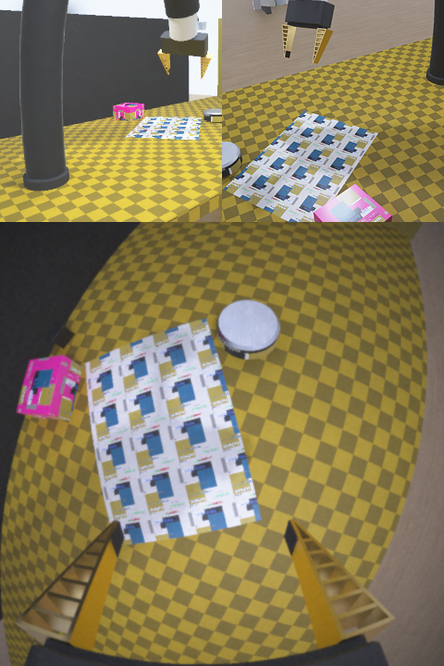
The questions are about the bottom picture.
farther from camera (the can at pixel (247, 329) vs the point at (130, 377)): The point at (130, 377)
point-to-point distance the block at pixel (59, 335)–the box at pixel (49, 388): 5 inches
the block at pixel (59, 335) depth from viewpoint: 12 inches
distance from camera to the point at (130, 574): 11 inches
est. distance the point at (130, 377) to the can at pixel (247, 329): 7 inches
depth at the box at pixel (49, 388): 11 inches
